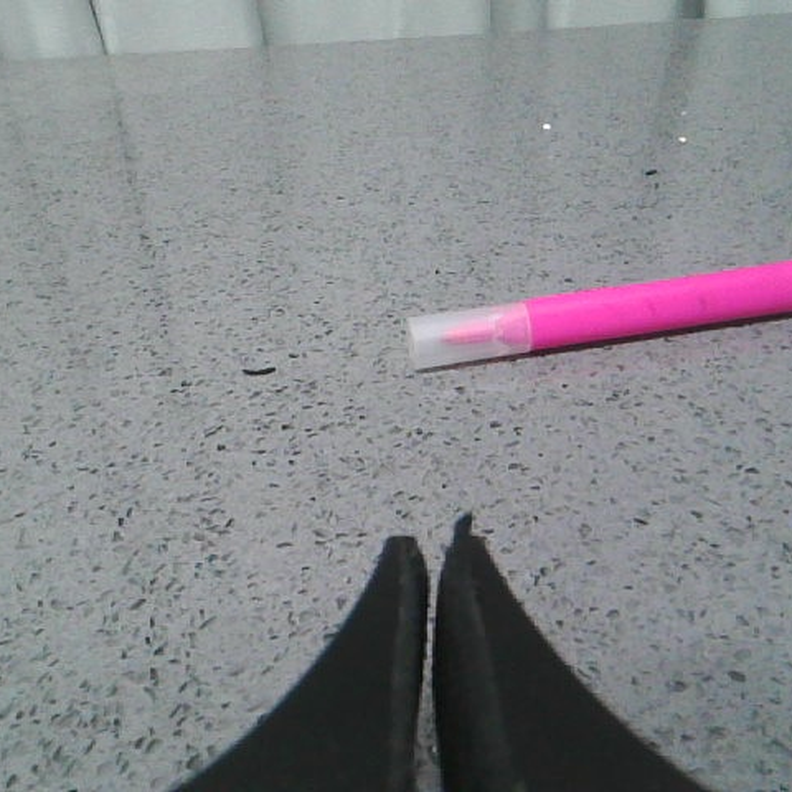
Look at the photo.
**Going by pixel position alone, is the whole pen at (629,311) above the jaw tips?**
Yes.

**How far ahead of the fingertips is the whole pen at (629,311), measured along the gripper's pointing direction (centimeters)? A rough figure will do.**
13 centimeters.

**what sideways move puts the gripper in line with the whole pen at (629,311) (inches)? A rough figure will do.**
2 inches right.

